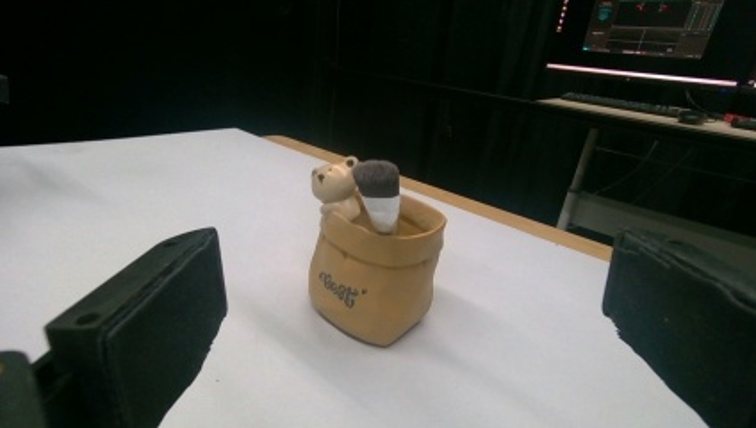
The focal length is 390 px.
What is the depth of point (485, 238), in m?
0.413
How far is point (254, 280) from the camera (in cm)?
29.1
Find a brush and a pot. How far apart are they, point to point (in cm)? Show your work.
Brush: pixel (380, 195), depth ≈ 18.4 cm
Pot: pixel (375, 271), depth ≈ 21.8 cm
Offset in the image plane ≈ 4.2 cm
Depth offset = 21.8 − 18.4 = 3.4 cm
Total distance = √(offset in the image plane² + depth offset²) = √(4.2² + 3.4²) = 5.4 cm
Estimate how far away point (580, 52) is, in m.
1.436
